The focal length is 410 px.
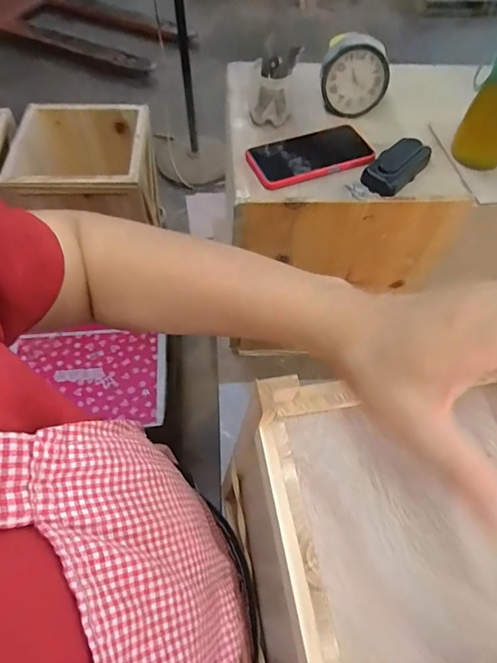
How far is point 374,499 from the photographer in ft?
0.899

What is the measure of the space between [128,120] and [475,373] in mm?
923

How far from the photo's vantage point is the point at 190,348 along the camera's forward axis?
1.417m

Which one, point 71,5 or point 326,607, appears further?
point 71,5

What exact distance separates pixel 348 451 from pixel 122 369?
2.822ft

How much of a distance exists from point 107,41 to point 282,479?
9.037 feet

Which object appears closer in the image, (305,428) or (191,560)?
(191,560)

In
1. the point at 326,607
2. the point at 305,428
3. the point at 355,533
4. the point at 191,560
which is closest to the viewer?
the point at 191,560

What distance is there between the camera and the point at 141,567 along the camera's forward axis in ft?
0.589

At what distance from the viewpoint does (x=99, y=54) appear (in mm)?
2186

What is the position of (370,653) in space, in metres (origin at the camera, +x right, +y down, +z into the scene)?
(0.068, 0.179, 0.228)

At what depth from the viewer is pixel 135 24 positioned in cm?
218.5

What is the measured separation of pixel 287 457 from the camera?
274mm

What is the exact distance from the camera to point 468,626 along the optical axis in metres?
0.237

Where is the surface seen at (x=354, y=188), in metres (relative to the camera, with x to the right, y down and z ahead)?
(0.134, -0.181, 0.520)

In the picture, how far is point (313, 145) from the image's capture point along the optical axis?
0.589 metres

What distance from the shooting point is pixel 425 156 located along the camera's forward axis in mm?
538

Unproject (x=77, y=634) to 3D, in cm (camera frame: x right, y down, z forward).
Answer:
(-6.0, 10.6, 14.4)

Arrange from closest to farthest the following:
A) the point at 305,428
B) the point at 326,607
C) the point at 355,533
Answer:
1. the point at 326,607
2. the point at 355,533
3. the point at 305,428

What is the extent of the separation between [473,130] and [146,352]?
0.841 metres

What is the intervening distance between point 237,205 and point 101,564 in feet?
1.411

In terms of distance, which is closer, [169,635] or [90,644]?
[90,644]

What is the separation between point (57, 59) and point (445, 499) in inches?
101.96
